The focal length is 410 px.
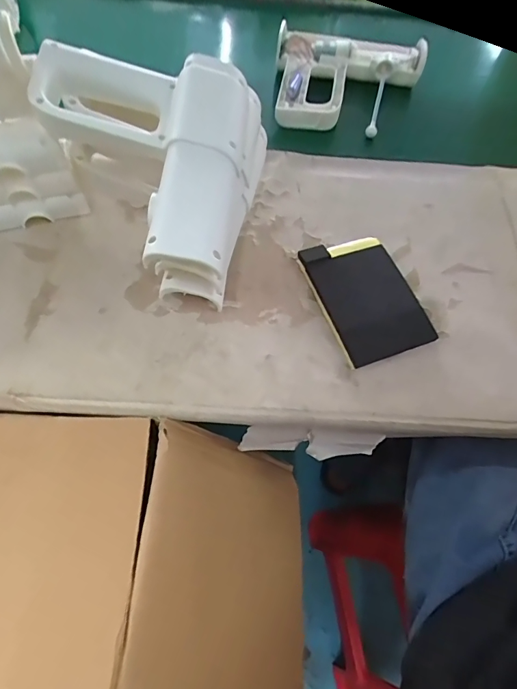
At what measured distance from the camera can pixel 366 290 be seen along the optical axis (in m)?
0.42

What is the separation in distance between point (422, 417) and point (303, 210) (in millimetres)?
262

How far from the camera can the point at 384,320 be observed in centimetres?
40.9

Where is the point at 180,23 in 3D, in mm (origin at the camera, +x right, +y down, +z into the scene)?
(-135, -554, 706)

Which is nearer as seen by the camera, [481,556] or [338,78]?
[481,556]

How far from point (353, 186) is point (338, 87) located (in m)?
0.17

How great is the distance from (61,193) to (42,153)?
0.04 meters

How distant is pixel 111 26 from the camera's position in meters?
0.74

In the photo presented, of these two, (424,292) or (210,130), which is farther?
(424,292)

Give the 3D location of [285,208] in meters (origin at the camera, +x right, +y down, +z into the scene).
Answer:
(0.031, -0.156, 0.470)

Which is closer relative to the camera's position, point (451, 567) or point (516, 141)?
point (451, 567)

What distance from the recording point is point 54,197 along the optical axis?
1.362 ft

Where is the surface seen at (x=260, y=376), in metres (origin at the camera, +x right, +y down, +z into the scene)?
(0.002, 0.030, 0.383)

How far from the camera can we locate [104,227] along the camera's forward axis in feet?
1.45

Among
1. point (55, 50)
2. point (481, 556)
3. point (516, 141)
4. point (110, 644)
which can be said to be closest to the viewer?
point (110, 644)

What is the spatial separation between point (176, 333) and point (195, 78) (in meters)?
0.23

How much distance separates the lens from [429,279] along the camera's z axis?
1.459 ft

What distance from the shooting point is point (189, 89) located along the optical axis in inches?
13.96

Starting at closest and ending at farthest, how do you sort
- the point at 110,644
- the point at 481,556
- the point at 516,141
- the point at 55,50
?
the point at 110,644 < the point at 55,50 < the point at 481,556 < the point at 516,141

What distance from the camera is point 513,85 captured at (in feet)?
1.76

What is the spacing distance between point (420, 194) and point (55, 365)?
1.445ft

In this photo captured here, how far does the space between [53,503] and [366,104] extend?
2.060ft

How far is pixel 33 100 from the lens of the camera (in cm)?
33.1
